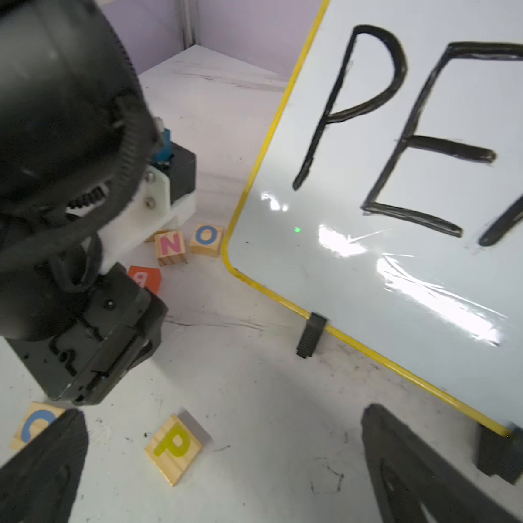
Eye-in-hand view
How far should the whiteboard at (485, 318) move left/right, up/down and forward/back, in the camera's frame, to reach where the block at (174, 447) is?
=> 212 millimeters left / 85 millimeters down / 6 millimeters forward.
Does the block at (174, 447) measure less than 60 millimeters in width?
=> Yes.
